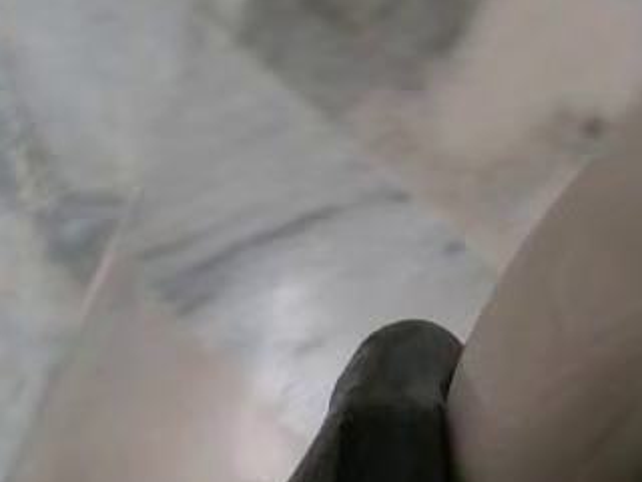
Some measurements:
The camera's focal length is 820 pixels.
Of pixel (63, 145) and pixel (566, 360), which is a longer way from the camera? Pixel (63, 145).
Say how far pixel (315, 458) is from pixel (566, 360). 0.022 m.
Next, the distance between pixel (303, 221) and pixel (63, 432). 0.260 m.
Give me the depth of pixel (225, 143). 0.699 m.
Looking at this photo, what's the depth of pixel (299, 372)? 0.656 m.
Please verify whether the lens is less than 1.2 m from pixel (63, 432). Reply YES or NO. YES.
